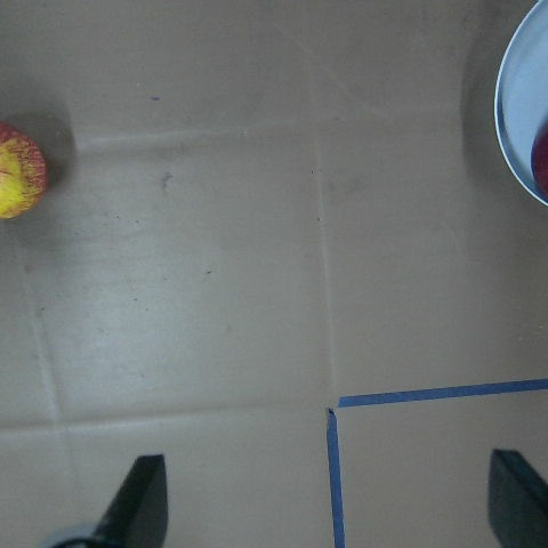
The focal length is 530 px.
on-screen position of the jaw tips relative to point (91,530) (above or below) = Above.
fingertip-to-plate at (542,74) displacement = Right: 181 millimetres, up: 186 millimetres, forward: 255 millimetres.
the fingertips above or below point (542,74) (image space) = Below.
